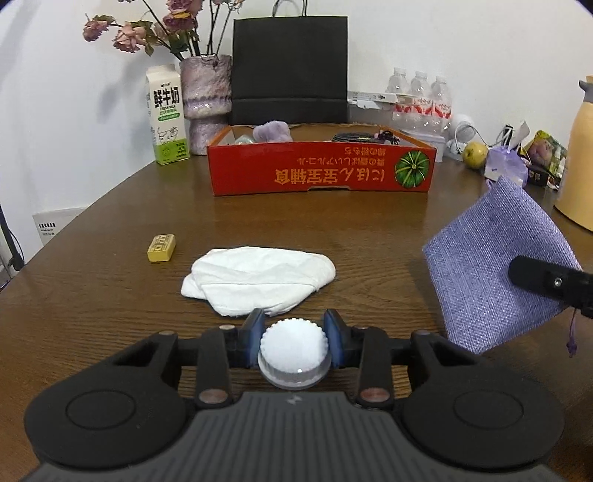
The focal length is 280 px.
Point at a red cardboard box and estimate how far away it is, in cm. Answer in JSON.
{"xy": [319, 172], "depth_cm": 36.2}
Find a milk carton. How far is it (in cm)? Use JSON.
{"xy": [167, 115], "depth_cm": 51.1}
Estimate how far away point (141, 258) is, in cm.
24.2
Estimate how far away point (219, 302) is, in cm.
17.6
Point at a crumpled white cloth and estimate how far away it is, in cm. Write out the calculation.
Pixel: (259, 280)
Endpoints: (183, 281), (331, 281)
Size in the image = 331 - 183 = 148 px
Real size ≈ 11.3 cm
Distance from the camera = focal length · real size / size in the image = 280 · 11.3 / 148 = 21.4 cm
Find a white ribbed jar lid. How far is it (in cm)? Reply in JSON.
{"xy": [293, 352], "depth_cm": 11.8}
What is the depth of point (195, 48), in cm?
46.8
